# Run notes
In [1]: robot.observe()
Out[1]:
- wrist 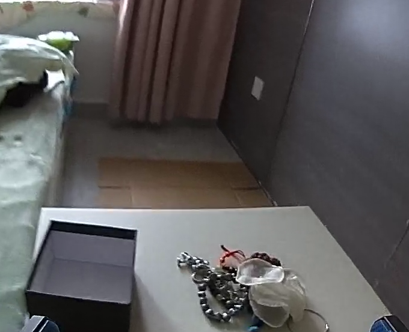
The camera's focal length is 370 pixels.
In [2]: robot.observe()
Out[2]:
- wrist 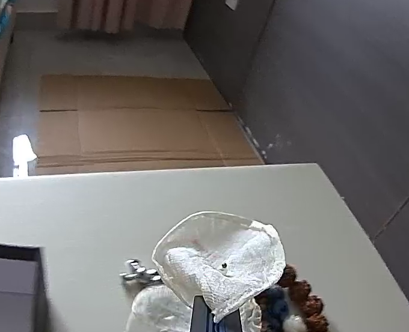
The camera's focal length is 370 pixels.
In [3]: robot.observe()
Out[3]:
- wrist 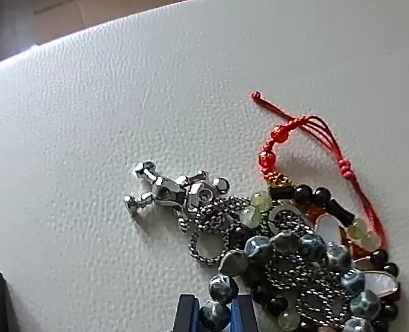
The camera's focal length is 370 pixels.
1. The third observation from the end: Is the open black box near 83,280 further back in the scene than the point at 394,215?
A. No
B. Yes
A.
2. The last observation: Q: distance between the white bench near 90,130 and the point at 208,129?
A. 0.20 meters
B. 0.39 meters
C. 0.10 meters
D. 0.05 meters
D.
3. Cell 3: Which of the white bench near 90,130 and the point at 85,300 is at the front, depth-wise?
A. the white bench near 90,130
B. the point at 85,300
B.
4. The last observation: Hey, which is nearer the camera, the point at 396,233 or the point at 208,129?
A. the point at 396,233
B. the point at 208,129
A.
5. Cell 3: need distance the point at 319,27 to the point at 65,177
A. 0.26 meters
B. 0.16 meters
B.
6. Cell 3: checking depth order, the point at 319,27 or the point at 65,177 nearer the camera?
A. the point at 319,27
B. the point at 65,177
B.
